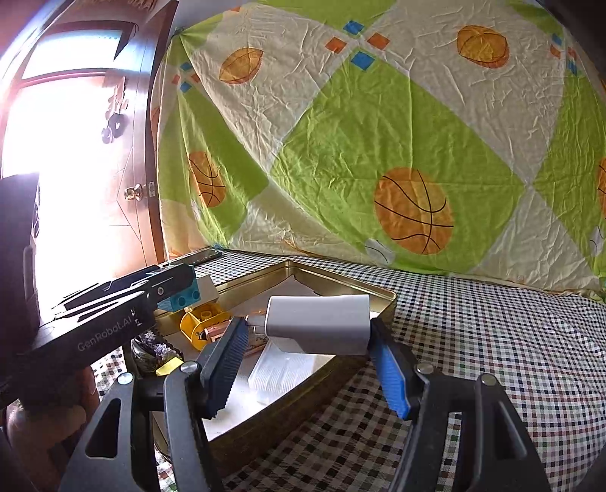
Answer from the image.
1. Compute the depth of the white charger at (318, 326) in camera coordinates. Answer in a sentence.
The white charger at (318, 326) is at a depth of 9.8 centimeters.
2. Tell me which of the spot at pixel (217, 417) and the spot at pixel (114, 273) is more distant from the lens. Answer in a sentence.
Given the spot at pixel (217, 417) and the spot at pixel (114, 273), the farther one from the lens is the spot at pixel (114, 273).
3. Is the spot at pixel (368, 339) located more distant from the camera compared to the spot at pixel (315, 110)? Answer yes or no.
no
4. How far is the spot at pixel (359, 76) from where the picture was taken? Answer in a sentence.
The spot at pixel (359, 76) appears at a camera distance of 33.4 centimeters.
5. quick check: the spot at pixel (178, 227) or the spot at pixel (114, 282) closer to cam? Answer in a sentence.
Of the spot at pixel (114, 282) and the spot at pixel (178, 227), the one nearer the lens is the spot at pixel (114, 282).
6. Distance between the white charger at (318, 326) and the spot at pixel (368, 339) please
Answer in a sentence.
The straight-line distance between the white charger at (318, 326) and the spot at pixel (368, 339) is 2.4 centimeters.
